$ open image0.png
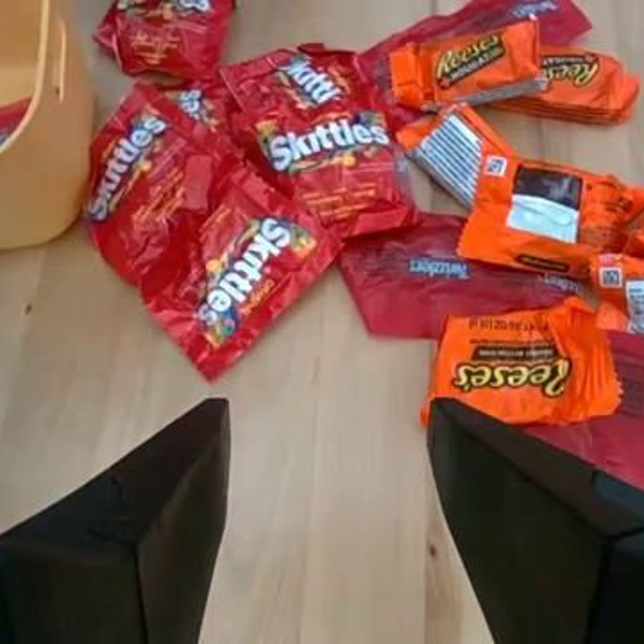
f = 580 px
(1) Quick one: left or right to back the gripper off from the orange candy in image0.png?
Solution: left
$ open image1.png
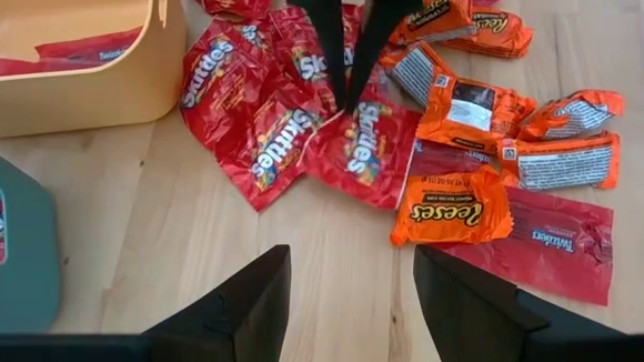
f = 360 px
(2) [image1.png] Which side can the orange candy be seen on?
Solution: right
